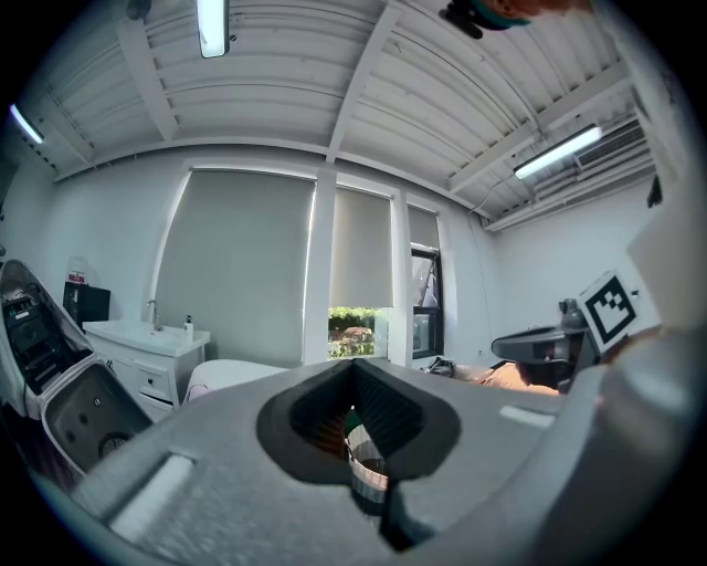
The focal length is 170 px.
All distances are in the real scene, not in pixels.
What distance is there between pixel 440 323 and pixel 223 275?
266.3cm

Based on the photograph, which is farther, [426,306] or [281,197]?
[426,306]

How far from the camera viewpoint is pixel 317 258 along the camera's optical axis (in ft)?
4.904

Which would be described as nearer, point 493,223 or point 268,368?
point 268,368

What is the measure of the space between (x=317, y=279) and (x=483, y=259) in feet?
8.758

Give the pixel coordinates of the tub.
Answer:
(239, 376)

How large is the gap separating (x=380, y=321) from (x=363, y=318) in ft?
0.750

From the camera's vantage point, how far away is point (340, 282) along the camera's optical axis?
5.564 ft

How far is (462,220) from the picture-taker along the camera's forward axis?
2.285 metres

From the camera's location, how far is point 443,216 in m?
2.226

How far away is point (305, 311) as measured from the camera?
1.402 metres

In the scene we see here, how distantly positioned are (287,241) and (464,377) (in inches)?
76.92

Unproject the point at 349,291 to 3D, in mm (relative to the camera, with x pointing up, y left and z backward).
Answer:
(-122, 20, -1717)

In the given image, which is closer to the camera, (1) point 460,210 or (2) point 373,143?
(2) point 373,143

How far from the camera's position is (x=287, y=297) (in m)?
1.494

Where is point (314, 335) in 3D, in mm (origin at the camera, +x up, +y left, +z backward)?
(-486, 322, -1383)

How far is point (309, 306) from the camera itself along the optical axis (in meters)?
1.408

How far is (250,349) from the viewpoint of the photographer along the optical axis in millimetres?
1302
